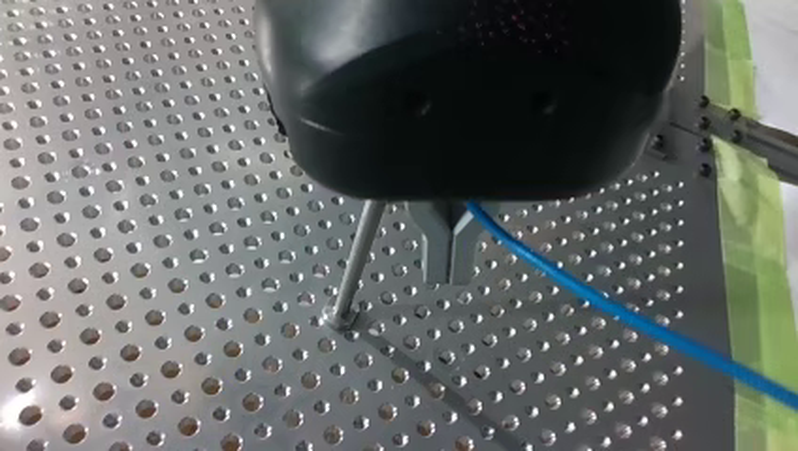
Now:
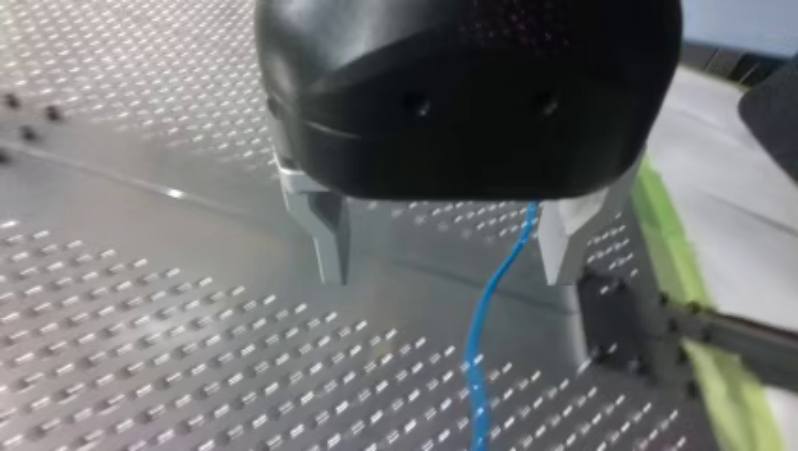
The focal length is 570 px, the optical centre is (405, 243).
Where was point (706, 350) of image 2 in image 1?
[733, 148]
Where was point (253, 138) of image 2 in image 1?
out of view
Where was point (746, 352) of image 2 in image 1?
[778, 161]
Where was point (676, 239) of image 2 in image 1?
[738, 60]
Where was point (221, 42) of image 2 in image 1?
out of view
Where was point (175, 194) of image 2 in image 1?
out of view
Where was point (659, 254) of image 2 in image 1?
[715, 69]
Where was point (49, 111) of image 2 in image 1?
out of view
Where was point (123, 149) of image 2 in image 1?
out of view
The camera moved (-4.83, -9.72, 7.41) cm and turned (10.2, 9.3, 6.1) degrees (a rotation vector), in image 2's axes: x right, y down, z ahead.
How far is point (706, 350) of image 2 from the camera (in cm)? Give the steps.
In image 1: (733, 148)
Lens distortion: small
Corrected for the turn = (733, 148) rotated by (-10.2, -9.3, -6.1) degrees = (610, 227)
Shift in y = 227 - 350 = -123 px
Pixels from centre = 227 - 243 = -16 px
Depth = (focal length * move down - pixels from centre * move ahead) / shift = (570 * (-9.72) - (-16) * 7.41) / (-123) = (-5540.4 - (-118.56)) / (-123) = -5421.84 / (-123) = 44.1 cm
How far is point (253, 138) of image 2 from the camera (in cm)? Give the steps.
In image 1: out of view, so can't triangulate
Estimated depth: about 47.7 cm
